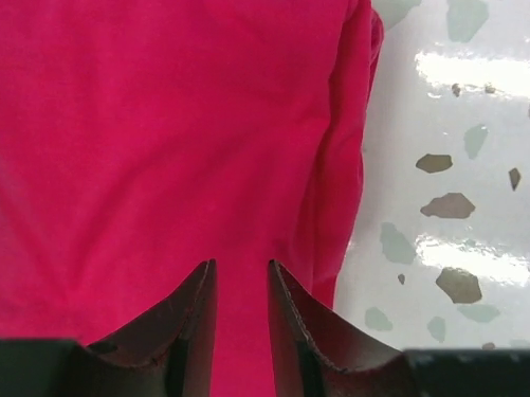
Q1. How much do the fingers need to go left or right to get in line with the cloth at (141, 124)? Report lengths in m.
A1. 0.041 m left

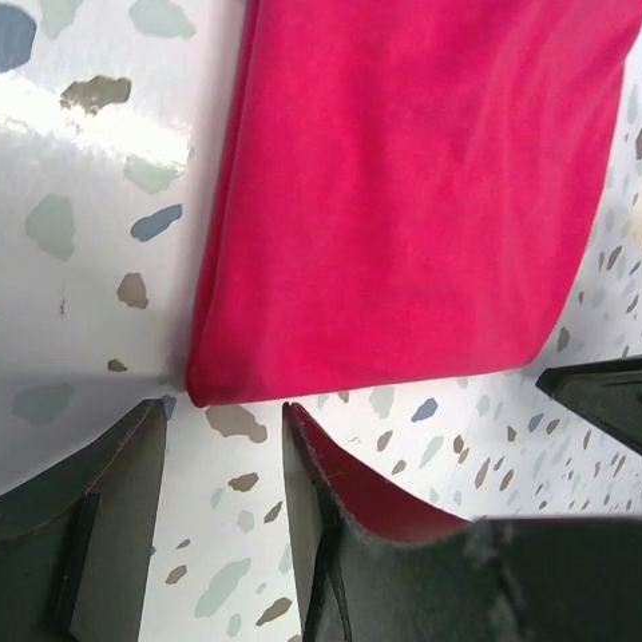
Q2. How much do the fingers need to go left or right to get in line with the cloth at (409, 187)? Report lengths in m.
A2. 0.062 m right

